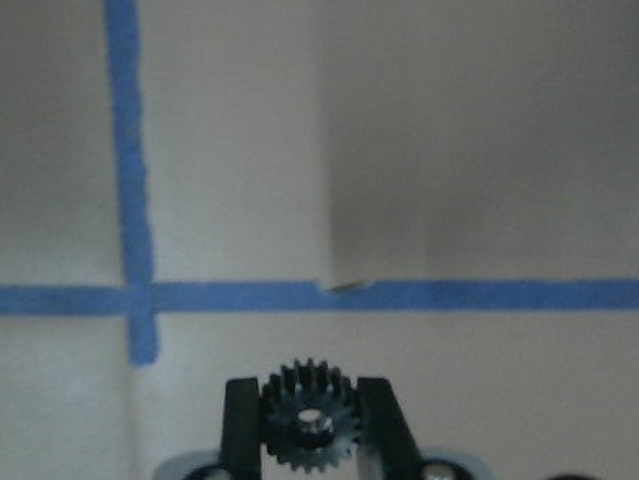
Q: Tell me the distance between the camera and the gear. I need it in m.
A: 0.145 m.
Q: Does the gear measure wider than 0.009 m across? Answer yes or no.
A: Yes.
